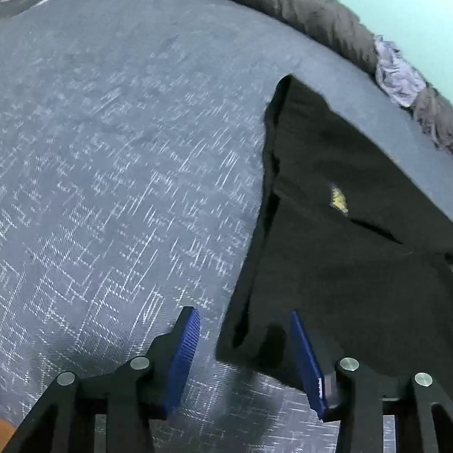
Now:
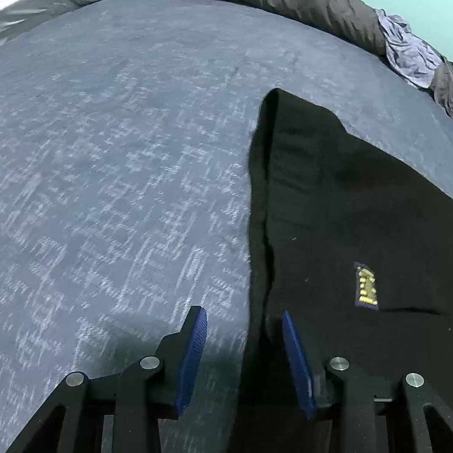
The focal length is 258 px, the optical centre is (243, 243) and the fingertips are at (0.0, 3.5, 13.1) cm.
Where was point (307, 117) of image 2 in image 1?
[305, 98]
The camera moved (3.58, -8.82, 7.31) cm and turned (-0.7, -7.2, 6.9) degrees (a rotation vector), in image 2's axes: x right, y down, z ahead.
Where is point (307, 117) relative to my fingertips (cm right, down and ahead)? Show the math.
In image 1: (305, 98)
Lens distortion: too large to triangulate
Estimated depth ≈ 18.6 cm
Right of the camera ≈ 5.2 cm
Down from the camera ≈ -10.1 cm
From the fingertips = (right, down, depth) - fingertips = (5.2, -10.1, 18.6) - (0.0, 3.5, 13.1) = (5.2, -13.6, 5.5) cm
Is that point where the fingertips would close? no
